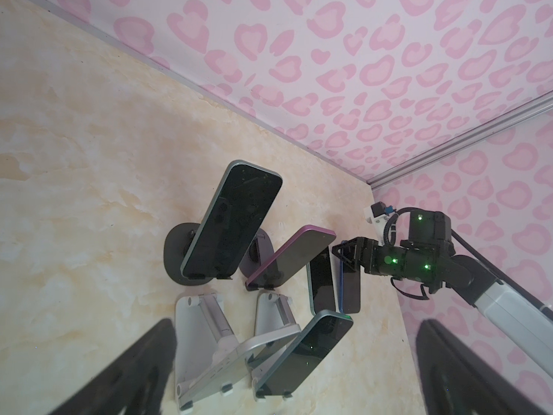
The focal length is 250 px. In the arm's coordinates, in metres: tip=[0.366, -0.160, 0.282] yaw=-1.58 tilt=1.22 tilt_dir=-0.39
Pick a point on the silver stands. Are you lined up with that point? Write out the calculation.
Silver stands: pixel (202, 339)
Going straight down, the gripper lands at: (97, 361)
Error right in the image ≈ 0.106 m
Error up in the image ≈ 0.024 m
Image right, in the arm's axes = (cos(yaw), sin(yaw)) = (cos(-1.58), sin(-1.58)) = (-0.009, -1.000)
Image up, in the arm's axes = (-sin(yaw), cos(yaw)) = (1.000, -0.009)
Move = error right · image right + error up · image up = 0.106 · (-0.009, -1.000) + 0.024 · (1.000, -0.009) = (0.023, -0.106) m
Goal = tip + move = (0.366, -0.160) + (0.023, -0.106) = (0.389, -0.266) m
Distance to move = √(0.023² + (-0.106)²) = 0.108 m
Lined up (within 0.02 m)? 0.108 ≥ 0.02, so no
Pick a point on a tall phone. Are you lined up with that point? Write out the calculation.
Tall phone: pixel (231, 220)
Going straight down, the gripper lands at: (97, 361)
Error right in the image ≈ 0.056 m
Error up in the image ≈ 0.124 m
Image right, in the arm's axes = (cos(yaw), sin(yaw)) = (cos(-1.58), sin(-1.58)) = (-0.009, -1.000)
Image up, in the arm's axes = (-sin(yaw), cos(yaw)) = (1.000, -0.009)
Move = error right · image right + error up · image up = 0.056 · (-0.009, -1.000) + 0.124 · (1.000, -0.009) = (0.123, -0.057) m
Goal = tip + move = (0.366, -0.160) + (0.123, -0.057) = (0.489, -0.217) m
Distance to move = √(0.123² + (-0.057)²) = 0.136 m
Lined up (within 0.02 m)? 0.136 ≥ 0.02, so no
